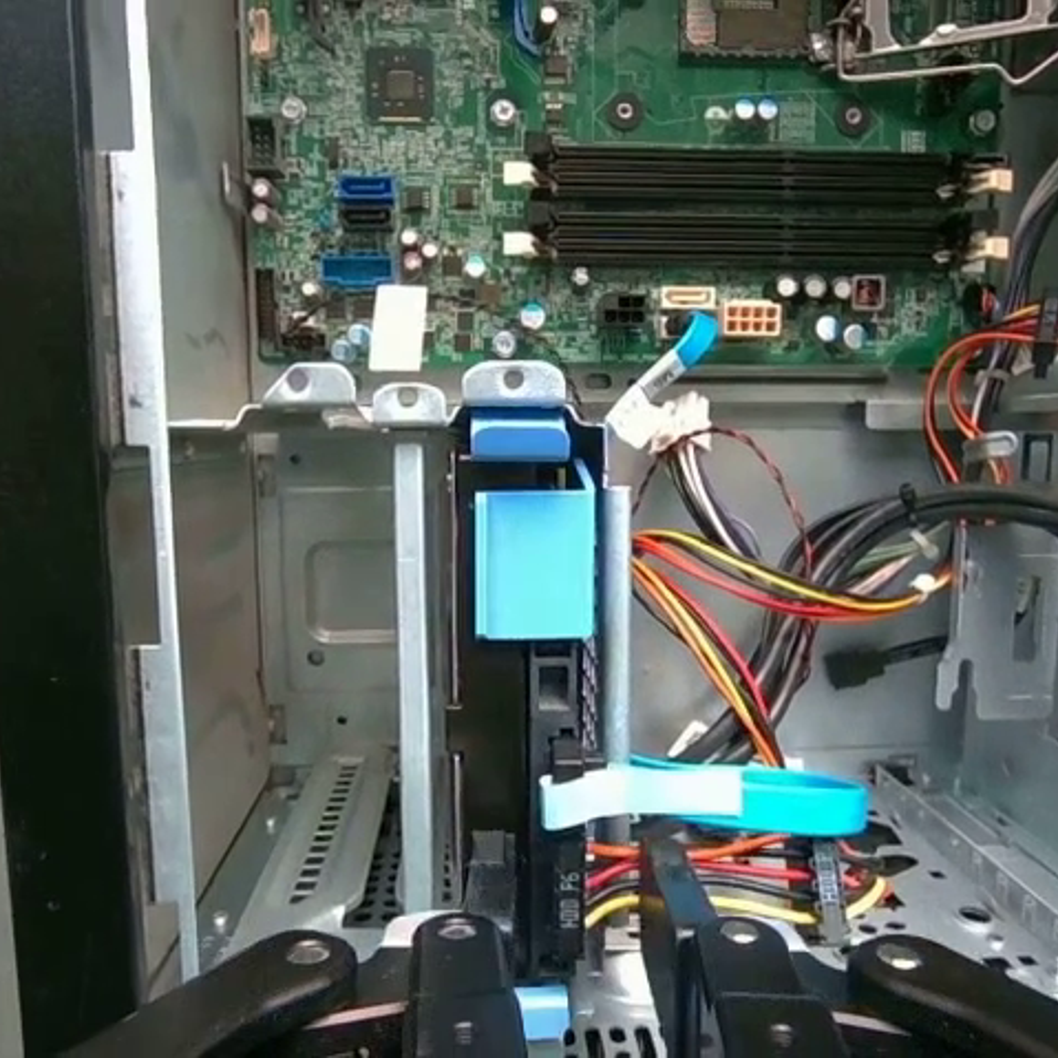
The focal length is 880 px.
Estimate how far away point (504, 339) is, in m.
0.283
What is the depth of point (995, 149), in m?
0.287
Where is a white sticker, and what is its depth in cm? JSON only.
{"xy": [398, 316], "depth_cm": 22.8}
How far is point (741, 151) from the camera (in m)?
0.278
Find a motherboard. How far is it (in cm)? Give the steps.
Position in the image: (590, 173)
Edges: (246, 183), (1001, 183)
Size in the image = 1001 − 246 = 755 px
Real size ≈ 23.6 cm
Depth = focal length × real size / size in the image = 880 × 23.6 / 755 = 27.5 cm
